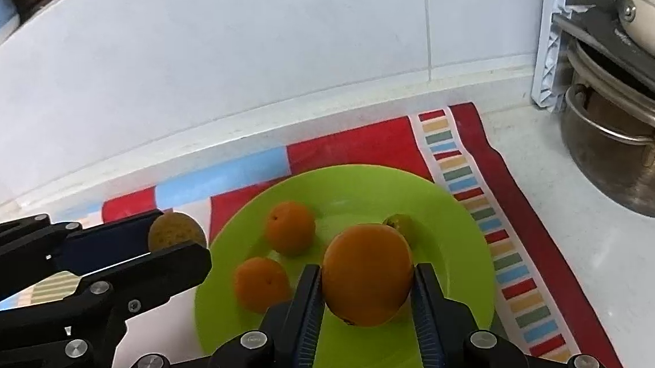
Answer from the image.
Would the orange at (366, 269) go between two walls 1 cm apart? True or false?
False.

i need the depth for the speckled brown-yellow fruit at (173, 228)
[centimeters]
13.2 cm.

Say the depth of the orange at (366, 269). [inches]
4.1 in.

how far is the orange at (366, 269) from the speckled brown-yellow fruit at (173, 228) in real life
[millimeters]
87 mm.

